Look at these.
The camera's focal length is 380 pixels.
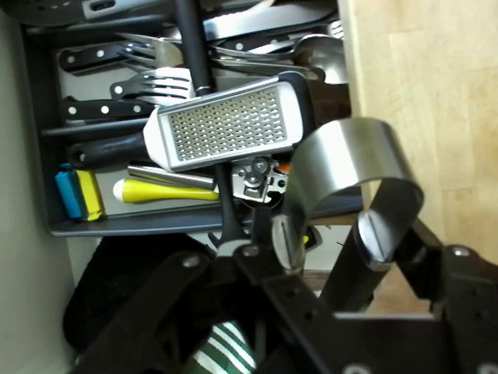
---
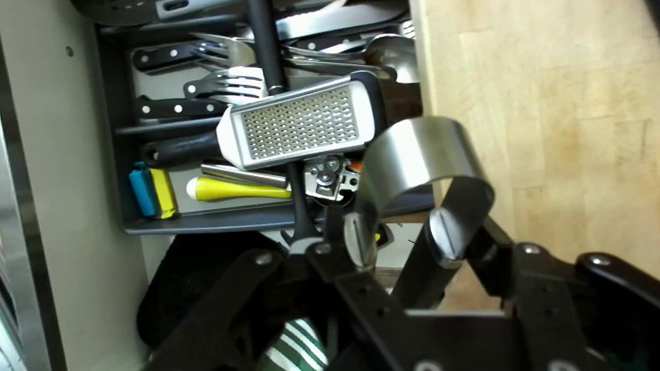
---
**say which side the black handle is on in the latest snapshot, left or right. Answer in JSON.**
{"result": "left"}

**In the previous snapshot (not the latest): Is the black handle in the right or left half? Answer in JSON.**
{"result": "left"}

